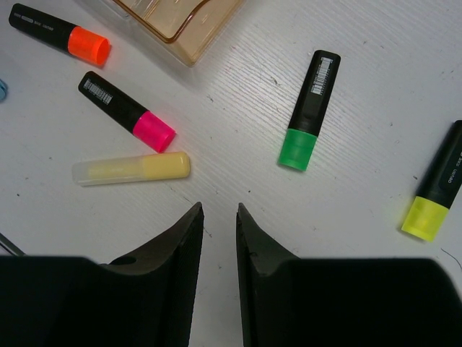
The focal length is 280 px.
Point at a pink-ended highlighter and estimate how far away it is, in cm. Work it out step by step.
Location: (119, 106)
Edges: (83, 78), (168, 144)
Span in pixels = √((168 - 83)² + (144 - 78)²) = 108 px
Physical span ≈ 10.5 cm
Depth = focal length · physical span / span in pixels = 280 · 10.5 / 108 = 27.2 cm
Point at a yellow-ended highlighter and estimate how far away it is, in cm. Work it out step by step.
Location: (167, 165)
Edges: (130, 158), (132, 181)
Span in pixels = √((132 - 130)² + (181 - 158)²) = 23 px
Physical span ≈ 2.3 cm
Depth = focal length · physical span / span in pixels = 280 · 2.3 / 23 = 28.0 cm
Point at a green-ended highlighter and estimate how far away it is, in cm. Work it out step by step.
Location: (305, 124)
Edges: (291, 167), (329, 52)
Span in pixels = √((329 - 291)² + (167 - 52)²) = 121 px
Physical span ≈ 10.4 cm
Depth = focal length · physical span / span in pixels = 280 · 10.4 / 121 = 24.1 cm
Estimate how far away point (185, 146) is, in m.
0.272
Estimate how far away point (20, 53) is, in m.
0.288
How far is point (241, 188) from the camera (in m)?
0.267
